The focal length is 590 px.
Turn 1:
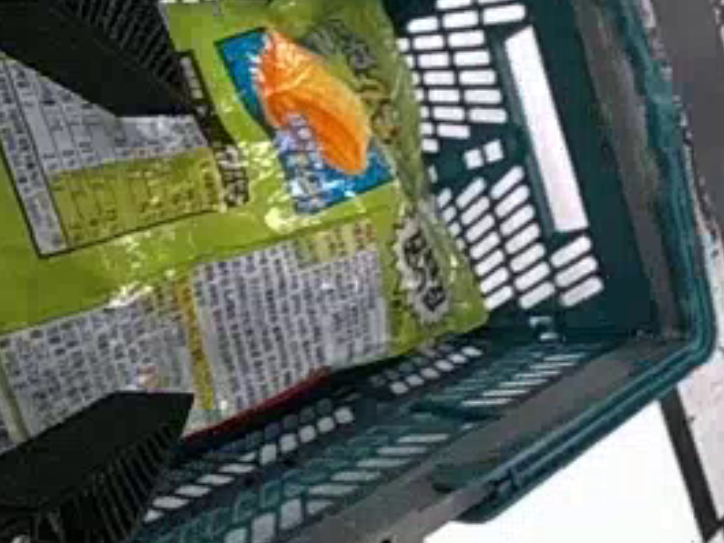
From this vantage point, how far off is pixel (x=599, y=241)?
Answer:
0.235 meters
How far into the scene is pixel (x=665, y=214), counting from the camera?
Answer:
0.206 meters
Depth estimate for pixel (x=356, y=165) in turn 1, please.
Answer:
0.225 meters
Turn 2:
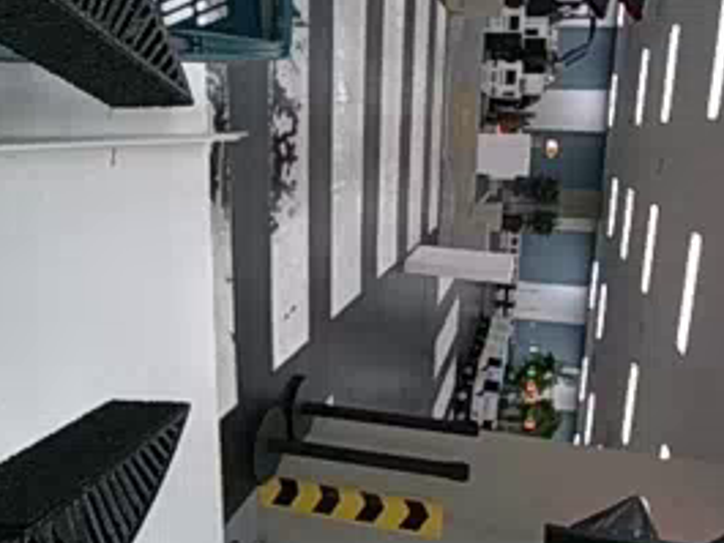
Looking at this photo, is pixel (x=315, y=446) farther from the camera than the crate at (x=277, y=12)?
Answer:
Yes
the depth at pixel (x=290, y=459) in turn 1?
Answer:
0.230 meters
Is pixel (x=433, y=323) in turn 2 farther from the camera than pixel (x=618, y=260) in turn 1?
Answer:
Yes
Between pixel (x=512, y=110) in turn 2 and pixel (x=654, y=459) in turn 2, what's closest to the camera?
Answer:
Pixel (x=654, y=459) in turn 2
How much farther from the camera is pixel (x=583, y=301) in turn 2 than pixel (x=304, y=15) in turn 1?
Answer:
12.605 meters
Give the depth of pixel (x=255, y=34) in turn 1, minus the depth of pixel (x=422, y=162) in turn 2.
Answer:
-5.092 meters
